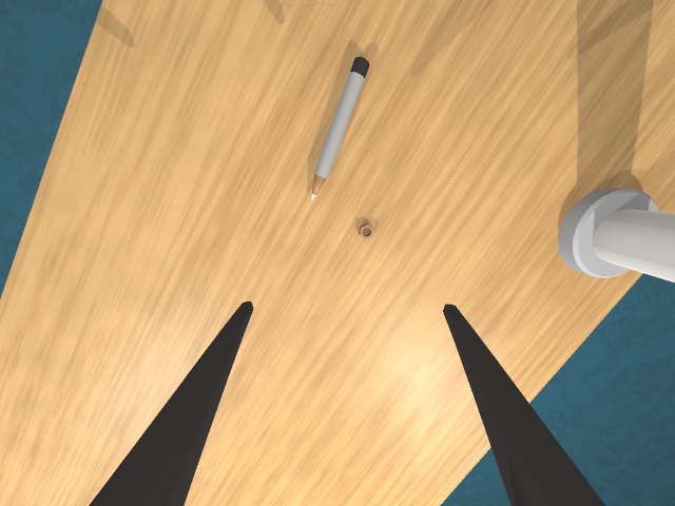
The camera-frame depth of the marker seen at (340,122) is 9.1 inches.
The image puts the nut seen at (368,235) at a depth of 10.5 inches.
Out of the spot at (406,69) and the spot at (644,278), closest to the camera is the spot at (406,69).
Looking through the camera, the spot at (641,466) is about 56.6 inches away.
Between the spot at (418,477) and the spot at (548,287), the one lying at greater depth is the spot at (418,477).
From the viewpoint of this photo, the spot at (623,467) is 56.3 inches away.
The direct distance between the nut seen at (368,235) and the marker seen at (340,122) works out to 4.0 inches.
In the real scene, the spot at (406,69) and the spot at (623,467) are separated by 88.7 inches, point to point.
